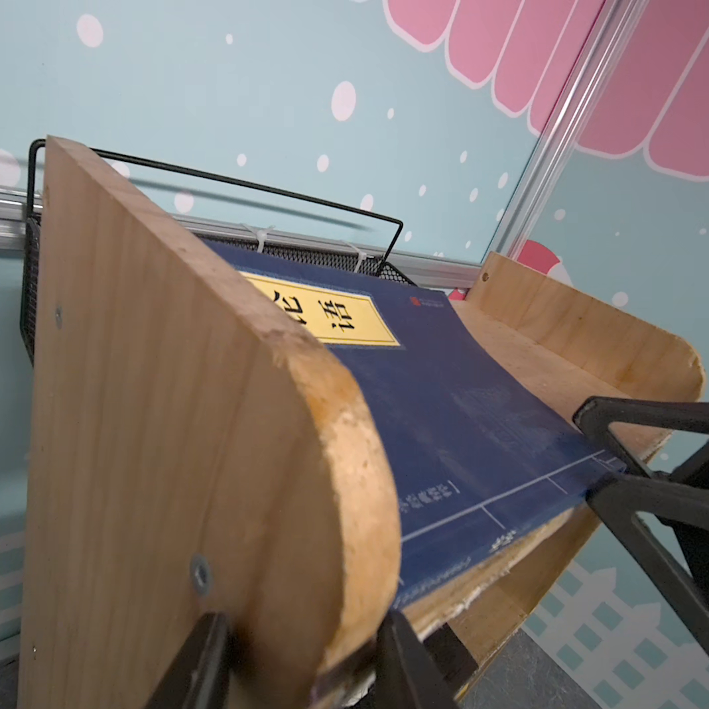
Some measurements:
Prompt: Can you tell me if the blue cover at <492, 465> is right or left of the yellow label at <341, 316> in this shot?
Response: right

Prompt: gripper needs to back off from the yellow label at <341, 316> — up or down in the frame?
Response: down

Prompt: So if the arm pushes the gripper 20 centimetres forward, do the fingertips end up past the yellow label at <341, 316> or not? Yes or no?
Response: yes

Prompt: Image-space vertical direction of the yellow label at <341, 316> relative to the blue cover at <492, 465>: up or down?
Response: up

